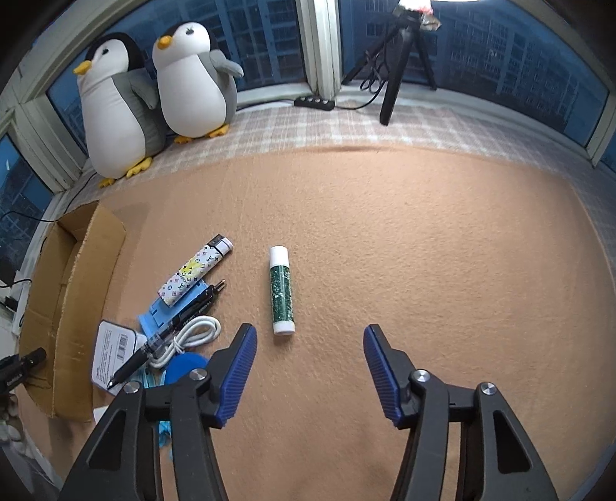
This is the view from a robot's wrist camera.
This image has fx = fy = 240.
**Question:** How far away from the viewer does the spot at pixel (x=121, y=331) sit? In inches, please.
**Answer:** 6.4

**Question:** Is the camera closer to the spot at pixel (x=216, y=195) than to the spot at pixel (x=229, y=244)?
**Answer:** no

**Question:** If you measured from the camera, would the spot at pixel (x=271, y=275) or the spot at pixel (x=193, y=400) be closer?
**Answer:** spot at pixel (x=193, y=400)

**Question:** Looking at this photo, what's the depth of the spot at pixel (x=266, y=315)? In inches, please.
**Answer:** 7.3

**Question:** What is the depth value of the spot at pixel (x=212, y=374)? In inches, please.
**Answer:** 3.0

